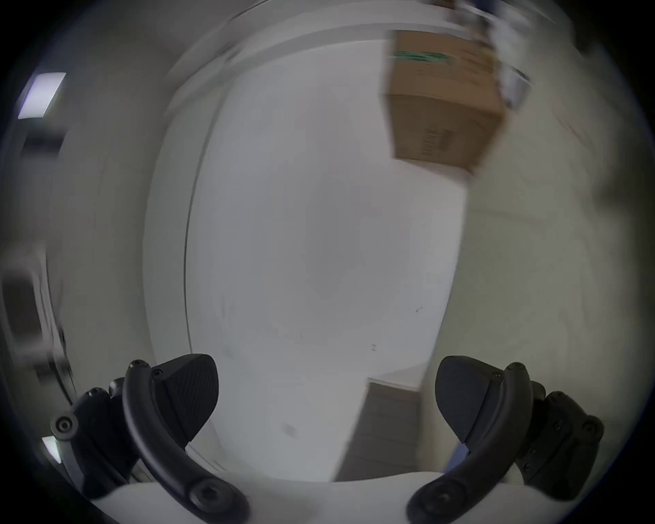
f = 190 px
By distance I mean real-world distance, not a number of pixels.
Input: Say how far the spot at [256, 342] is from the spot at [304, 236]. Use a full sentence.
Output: The real-world distance between the spot at [256, 342] and the spot at [304, 236] is approximately 1.09m.
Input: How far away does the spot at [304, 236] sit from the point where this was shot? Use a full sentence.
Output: From where the picture was taken, the spot at [304, 236] is about 1.38m away.
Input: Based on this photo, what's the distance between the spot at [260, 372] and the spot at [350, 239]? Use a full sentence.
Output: In the real scene, the spot at [260, 372] and the spot at [350, 239] are separated by 1.54m, point to point.
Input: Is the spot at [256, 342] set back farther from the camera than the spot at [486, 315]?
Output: Yes
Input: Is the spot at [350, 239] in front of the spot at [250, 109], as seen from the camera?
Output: Yes
